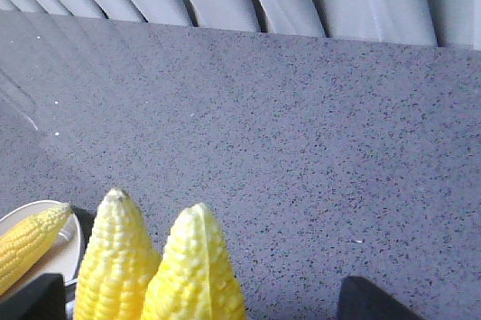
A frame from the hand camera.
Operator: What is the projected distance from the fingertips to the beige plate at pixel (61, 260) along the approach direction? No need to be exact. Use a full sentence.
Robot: The along-axis distance from the fingertips to the beige plate at pixel (61, 260) works out to 308 millimeters.
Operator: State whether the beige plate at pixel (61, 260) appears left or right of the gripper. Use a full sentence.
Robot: Measured against the claw, the beige plate at pixel (61, 260) lies left.
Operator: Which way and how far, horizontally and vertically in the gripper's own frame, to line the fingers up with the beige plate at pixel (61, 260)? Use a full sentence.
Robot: To line the gripper up with the beige plate at pixel (61, 260) in its own frame, it should move 146 millimeters to the left and 157 millimeters down.
